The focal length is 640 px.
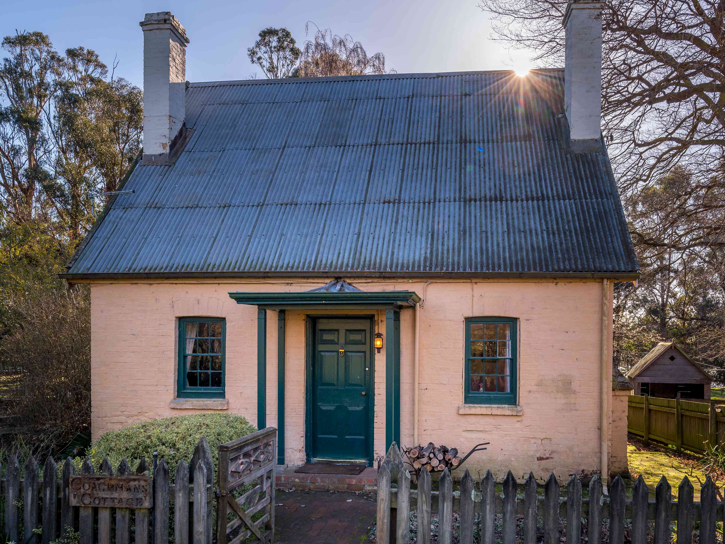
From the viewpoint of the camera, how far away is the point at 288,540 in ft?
22.3

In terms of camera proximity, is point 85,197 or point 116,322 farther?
point 85,197

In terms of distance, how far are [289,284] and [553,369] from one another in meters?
4.29

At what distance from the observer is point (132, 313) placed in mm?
10662

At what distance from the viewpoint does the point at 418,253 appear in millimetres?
10101

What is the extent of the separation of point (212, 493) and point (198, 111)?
35.1ft

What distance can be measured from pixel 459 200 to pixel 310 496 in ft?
17.8

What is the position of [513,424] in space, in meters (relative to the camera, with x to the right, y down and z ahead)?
(2.29, 2.31, 9.67)

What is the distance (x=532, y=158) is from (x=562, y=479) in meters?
5.62

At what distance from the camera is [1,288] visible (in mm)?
16627

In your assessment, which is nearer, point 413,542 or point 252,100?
point 413,542

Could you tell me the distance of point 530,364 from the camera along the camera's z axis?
970 centimetres

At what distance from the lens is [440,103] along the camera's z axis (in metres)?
13.4

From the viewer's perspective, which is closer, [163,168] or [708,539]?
[708,539]

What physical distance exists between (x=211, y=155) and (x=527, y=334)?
7215mm

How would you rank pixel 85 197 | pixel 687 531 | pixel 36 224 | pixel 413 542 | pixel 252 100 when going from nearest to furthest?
pixel 687 531, pixel 413 542, pixel 252 100, pixel 36 224, pixel 85 197

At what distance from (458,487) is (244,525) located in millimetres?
4332

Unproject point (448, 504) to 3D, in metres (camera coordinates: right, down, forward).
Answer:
(0.66, 1.79, 4.91)

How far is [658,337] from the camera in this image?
1126 inches

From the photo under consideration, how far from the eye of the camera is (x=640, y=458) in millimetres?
12095

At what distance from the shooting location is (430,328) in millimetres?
9917

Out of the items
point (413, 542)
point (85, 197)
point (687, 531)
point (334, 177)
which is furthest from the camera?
point (85, 197)

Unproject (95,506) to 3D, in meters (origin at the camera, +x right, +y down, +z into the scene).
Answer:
(-2.16, 1.90, 5.16)
